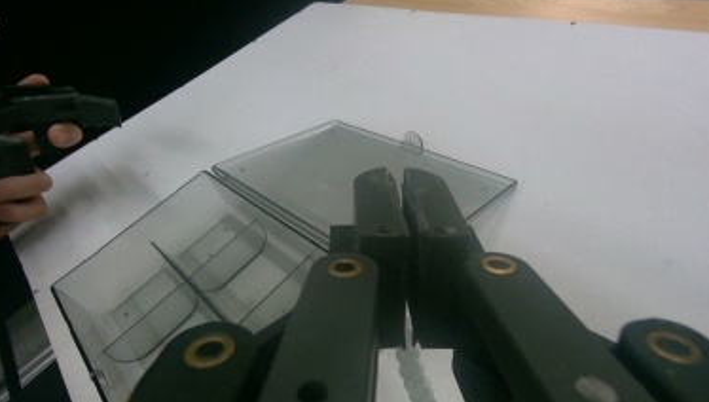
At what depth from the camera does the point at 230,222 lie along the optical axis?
32.2 cm

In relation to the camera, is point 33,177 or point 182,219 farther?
point 33,177

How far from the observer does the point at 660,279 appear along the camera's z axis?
0.20m

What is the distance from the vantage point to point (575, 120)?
0.29 metres

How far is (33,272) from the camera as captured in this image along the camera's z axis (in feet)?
1.17

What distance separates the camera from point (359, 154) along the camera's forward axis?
0.34 metres

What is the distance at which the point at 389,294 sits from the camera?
8.2cm

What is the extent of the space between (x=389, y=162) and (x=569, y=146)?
0.13m

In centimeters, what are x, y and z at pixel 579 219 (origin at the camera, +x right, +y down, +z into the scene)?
(13.2, 1.1, 23.7)

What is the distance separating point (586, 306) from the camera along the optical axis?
20.0 centimetres

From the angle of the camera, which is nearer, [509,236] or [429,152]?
[509,236]

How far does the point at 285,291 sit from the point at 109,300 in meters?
0.13

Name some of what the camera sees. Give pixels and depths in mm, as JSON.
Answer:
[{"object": "lid", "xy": [344, 173], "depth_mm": 327}]

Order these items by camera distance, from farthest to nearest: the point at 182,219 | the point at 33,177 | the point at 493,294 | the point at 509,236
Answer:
the point at 33,177 → the point at 182,219 → the point at 509,236 → the point at 493,294

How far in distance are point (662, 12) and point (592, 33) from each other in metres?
0.08

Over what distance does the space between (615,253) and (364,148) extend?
0.641 feet

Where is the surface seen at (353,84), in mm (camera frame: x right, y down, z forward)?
(-1, -120, 426)

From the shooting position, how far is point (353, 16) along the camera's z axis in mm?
561
